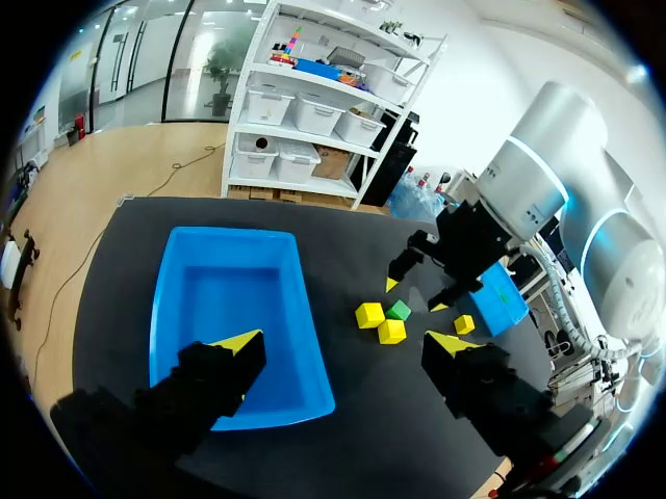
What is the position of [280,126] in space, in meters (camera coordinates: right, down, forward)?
(-0.395, -0.807, 1.172)

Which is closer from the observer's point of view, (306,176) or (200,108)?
(306,176)

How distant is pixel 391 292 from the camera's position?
1.312ft

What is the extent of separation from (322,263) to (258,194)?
1320 millimetres

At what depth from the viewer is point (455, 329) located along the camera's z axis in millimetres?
402

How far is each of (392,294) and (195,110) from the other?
280.0 centimetres

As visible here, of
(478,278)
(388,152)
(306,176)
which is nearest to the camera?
(478,278)

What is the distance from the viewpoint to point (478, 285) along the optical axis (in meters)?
0.271

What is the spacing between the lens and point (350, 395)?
0.245 metres

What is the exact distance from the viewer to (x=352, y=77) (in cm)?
113.6

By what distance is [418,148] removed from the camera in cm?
210.7

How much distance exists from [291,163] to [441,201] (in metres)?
1.364

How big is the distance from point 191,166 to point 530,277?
3.493 m

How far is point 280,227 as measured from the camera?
39.6 cm

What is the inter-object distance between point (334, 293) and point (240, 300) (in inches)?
5.79

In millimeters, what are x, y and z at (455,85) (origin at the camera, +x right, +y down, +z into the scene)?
(1181, -1778, 1567)

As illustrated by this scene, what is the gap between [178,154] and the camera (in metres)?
1.411

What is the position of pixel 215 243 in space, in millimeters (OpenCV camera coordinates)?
(-168, -14, 254)

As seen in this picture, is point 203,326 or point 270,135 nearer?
point 203,326

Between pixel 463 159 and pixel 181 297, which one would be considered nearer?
pixel 181 297

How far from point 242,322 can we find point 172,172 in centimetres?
176.1

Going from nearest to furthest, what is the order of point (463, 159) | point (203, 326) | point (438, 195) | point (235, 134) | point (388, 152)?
point (203, 326) → point (235, 134) → point (388, 152) → point (438, 195) → point (463, 159)

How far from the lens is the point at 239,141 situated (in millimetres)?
1187
